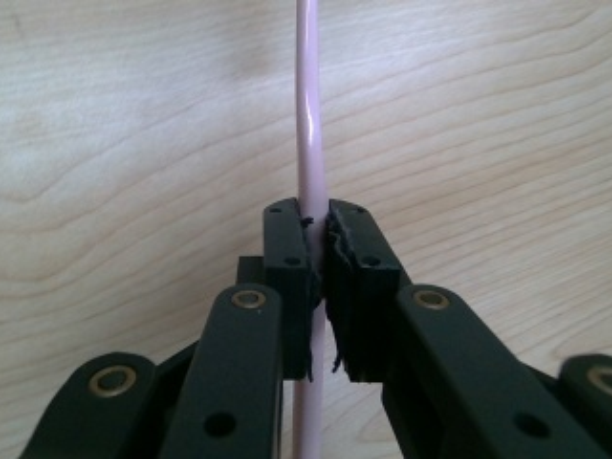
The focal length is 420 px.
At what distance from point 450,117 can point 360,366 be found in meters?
0.11

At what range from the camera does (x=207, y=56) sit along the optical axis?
0.13m

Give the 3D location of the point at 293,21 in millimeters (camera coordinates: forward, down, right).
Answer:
(138, -69, -4)

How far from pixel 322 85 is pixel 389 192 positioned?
0.04 m

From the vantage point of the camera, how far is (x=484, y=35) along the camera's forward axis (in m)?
0.16

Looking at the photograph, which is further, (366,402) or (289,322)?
(366,402)

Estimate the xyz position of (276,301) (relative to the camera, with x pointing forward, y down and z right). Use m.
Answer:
(0.073, 0.013, -0.005)

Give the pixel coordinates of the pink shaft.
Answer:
(310, 115)

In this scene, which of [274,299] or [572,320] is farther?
[572,320]

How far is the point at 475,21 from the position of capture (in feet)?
0.52

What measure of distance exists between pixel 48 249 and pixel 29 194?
0.02 metres

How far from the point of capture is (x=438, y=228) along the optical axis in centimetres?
15.9

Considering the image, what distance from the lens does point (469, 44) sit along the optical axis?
158mm

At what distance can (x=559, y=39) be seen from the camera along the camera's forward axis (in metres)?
0.17

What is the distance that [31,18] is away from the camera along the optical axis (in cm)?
11.6

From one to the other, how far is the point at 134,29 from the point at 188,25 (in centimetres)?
1.7

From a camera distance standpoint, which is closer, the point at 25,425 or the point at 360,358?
the point at 360,358

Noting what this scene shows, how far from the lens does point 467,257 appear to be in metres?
0.16
